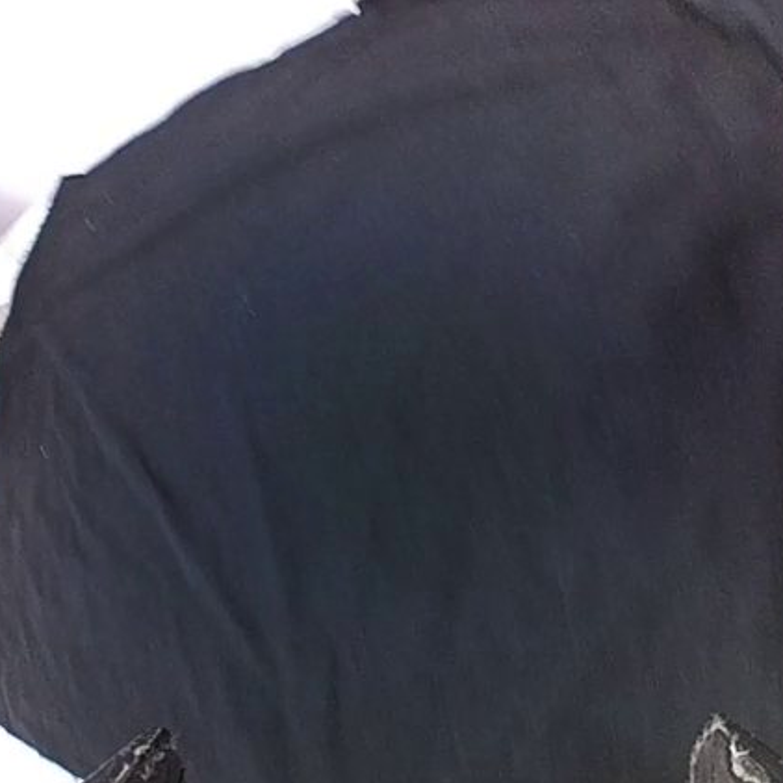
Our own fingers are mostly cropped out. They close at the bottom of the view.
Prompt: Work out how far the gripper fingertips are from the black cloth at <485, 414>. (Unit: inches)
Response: About 6.5 inches

